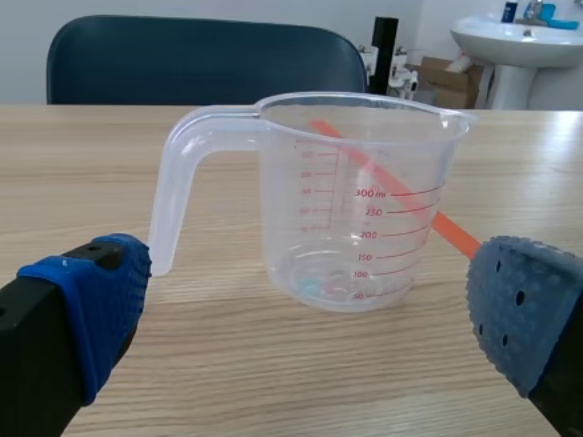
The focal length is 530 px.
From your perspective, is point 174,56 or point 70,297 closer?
point 70,297

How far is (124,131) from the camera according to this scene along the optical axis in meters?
0.497

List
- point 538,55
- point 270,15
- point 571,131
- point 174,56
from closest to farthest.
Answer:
point 571,131 < point 174,56 < point 270,15 < point 538,55

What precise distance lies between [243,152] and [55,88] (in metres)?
0.348

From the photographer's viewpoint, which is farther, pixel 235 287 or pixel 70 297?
pixel 235 287

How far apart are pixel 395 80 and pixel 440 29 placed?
0.523 meters

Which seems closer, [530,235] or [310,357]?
[310,357]

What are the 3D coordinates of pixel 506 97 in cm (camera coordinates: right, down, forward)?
(90.4, -50.6, 232.0)

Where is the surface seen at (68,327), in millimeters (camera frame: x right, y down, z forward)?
(-42, 20, 94)

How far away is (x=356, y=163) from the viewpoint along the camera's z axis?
20.1 centimetres

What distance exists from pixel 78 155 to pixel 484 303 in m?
0.380

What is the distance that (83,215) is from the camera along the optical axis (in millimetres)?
323

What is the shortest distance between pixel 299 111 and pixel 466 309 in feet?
0.427

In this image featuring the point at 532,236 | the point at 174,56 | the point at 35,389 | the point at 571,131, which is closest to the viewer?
the point at 35,389

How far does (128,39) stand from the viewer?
705 millimetres

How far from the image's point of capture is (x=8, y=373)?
3.06 inches

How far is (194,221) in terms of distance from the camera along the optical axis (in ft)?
1.077

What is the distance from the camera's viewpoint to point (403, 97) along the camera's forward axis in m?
2.128

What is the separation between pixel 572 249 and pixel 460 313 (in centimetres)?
12.9

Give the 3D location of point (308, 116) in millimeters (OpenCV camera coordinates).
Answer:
(8, -51, 271)

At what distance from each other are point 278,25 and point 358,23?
1.355m

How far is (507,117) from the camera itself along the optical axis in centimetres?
69.8

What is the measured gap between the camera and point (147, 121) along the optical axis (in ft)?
1.750
